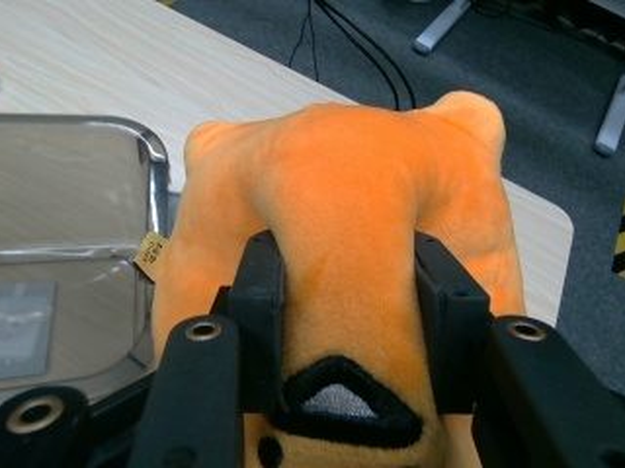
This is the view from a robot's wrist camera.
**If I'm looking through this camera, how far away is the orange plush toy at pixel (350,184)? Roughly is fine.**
It's roughly 9 centimeters from the lens.

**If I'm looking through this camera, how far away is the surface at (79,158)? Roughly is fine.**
It's roughly 27 centimeters from the lens.

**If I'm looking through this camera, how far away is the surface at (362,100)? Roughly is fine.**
It's roughly 145 centimeters from the lens.

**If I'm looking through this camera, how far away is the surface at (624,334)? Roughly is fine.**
It's roughly 115 centimeters from the lens.

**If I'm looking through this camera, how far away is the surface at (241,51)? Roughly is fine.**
It's roughly 50 centimeters from the lens.

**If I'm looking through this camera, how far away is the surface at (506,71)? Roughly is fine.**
It's roughly 169 centimeters from the lens.

